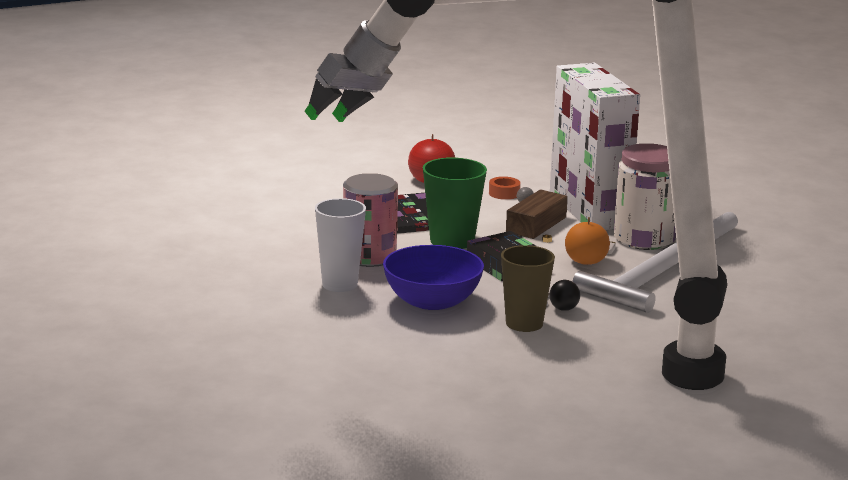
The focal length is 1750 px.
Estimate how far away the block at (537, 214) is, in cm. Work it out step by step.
True span ≈ 5.4 cm
Edges: (527, 198), (546, 229)
Span in pixels = √((546 − 527)² + (229 − 198)²) = 36 px
Depth = focal length × true span ÷ span in pixels = 1750 × 5.4 ÷ 36 = 262.5 cm
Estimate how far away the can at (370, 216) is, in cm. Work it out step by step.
True span ≈ 12.6 cm
Edges: (370, 173), (370, 266)
Span in pixels = 266 − 173 = 93 px
Depth = focal length × true span ÷ span in pixels = 1750 × 12.6 ÷ 93 = 237.1 cm
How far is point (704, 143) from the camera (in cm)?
196.4
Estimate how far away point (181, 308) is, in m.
2.22
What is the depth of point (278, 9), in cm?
354.2
